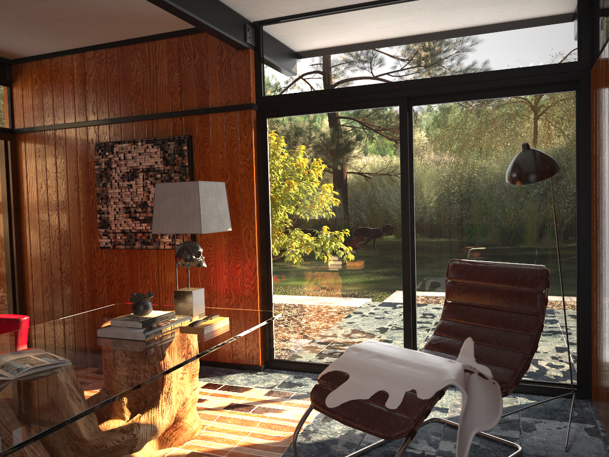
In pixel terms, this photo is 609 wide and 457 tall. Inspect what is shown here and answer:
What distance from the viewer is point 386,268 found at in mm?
3621

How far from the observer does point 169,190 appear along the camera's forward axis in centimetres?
280

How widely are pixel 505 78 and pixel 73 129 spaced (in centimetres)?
341

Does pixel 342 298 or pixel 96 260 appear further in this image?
pixel 96 260

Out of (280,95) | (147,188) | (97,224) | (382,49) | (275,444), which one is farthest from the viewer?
(97,224)

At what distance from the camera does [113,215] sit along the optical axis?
4270mm

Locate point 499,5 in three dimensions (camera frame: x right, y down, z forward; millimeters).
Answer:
(1208, -1381, 3271)

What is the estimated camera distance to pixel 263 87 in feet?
12.8

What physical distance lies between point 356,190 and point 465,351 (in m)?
1.38

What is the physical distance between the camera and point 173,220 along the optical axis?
9.13 feet

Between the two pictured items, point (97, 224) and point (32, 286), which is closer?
point (97, 224)

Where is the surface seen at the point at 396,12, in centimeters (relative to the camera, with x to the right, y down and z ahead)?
(61, -143, 350)

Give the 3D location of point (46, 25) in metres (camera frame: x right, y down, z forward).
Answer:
(-1.87, -1.47, 3.84)

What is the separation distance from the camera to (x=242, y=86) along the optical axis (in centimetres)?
386

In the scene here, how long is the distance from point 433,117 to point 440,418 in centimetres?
188

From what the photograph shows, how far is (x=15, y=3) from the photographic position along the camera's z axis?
134 inches

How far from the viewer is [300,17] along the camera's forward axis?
3743 mm

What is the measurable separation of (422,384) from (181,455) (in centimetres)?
130

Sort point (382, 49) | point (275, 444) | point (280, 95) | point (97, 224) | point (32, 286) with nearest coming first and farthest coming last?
point (275, 444) → point (382, 49) → point (280, 95) → point (97, 224) → point (32, 286)

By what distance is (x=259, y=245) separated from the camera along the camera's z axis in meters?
3.93

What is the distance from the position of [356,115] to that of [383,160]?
1.22 ft

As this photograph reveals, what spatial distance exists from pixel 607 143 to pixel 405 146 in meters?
1.25

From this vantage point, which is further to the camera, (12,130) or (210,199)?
(12,130)
